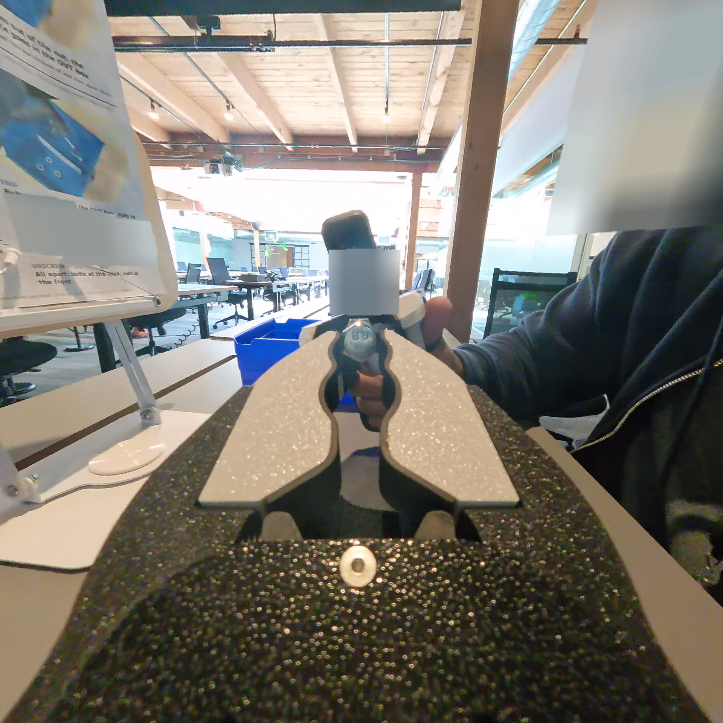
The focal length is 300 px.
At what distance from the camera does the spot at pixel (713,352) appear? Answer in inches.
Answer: Approximately 9.7 in.
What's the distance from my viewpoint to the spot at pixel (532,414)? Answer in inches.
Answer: Approximately 16.3 in.
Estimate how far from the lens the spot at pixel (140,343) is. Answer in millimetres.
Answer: Approximately 3487 mm.
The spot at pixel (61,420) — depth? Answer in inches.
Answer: Approximately 15.6 in.
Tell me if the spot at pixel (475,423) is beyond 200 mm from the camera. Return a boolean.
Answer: False
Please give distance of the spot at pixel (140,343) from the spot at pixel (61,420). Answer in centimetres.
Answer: Approximately 377.8 cm.
